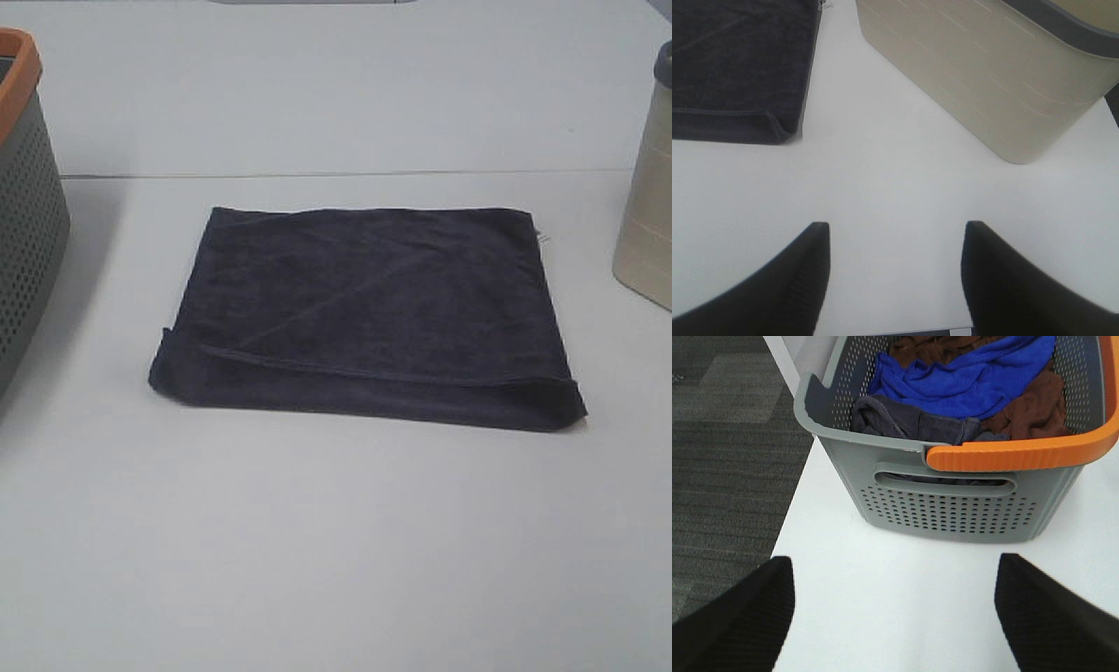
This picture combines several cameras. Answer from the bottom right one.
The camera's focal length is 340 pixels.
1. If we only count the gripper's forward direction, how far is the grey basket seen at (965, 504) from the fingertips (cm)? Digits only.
19.8
